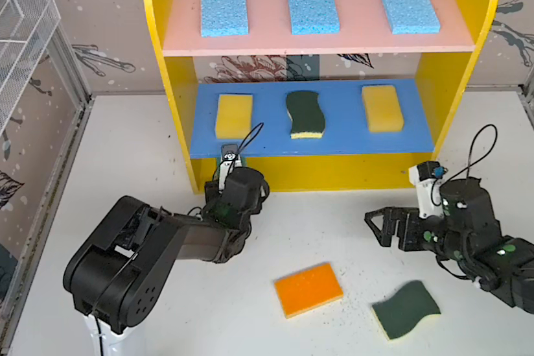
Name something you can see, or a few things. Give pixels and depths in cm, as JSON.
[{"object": "orange topped sponge", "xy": [301, 292], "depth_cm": 88.0}, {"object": "yellow sponge on scourers", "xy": [383, 110], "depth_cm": 97.5}, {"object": "white wire mesh basket", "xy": [7, 59], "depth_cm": 86.4}, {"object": "yellow shelf unit", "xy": [285, 135], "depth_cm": 95.4}]
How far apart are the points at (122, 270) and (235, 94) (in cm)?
53.8
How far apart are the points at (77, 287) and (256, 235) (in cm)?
48.6
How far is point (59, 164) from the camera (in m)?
1.155
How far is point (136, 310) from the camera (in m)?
0.500
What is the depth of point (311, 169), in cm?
104.6
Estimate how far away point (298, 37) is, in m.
0.746
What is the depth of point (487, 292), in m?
0.613
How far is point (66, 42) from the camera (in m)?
1.145
